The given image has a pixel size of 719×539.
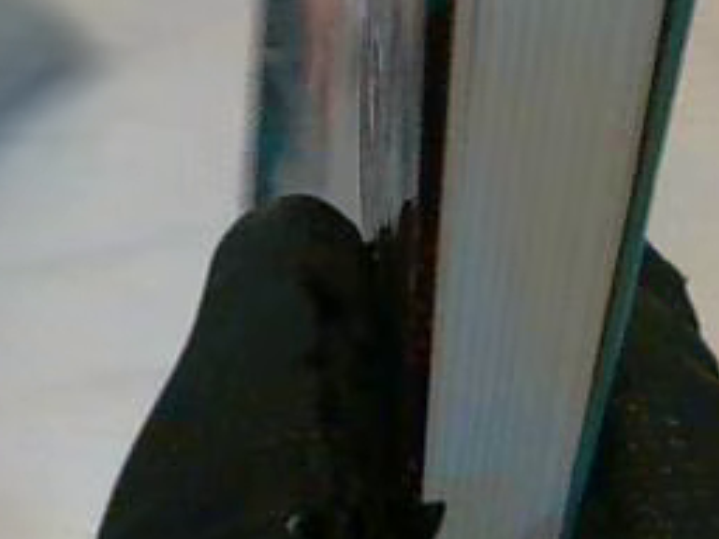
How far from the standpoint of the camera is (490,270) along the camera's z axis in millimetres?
61

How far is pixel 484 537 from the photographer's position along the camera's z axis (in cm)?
6.6

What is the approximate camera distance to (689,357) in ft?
0.241

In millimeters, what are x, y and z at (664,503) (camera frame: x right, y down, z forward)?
(17, 13, 64)

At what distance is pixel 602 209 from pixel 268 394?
0.023 m

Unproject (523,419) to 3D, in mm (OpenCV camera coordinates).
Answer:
(9, 8, 64)

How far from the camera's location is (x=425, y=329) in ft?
0.204

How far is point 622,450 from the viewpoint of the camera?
0.220ft

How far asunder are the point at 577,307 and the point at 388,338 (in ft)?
0.051

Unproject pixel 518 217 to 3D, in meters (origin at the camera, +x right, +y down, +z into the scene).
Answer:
(0.008, -0.003, 0.060)

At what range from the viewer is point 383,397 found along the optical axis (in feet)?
0.233

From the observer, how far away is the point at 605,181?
0.197 ft

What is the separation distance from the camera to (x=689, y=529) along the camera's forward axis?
6.3 cm

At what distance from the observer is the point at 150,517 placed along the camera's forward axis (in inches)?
2.58
